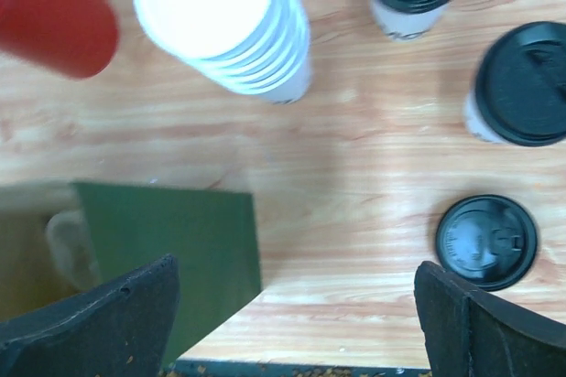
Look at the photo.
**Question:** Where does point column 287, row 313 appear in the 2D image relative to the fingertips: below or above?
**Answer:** below

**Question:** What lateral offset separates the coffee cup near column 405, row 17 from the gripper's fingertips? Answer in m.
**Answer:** 0.081 metres right

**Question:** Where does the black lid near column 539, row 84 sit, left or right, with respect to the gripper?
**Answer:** right

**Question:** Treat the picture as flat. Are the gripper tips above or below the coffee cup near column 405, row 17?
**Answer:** below

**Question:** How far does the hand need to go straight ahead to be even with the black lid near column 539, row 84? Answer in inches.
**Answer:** 6.7 inches

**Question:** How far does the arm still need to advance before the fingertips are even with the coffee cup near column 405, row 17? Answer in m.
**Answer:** 0.246 metres

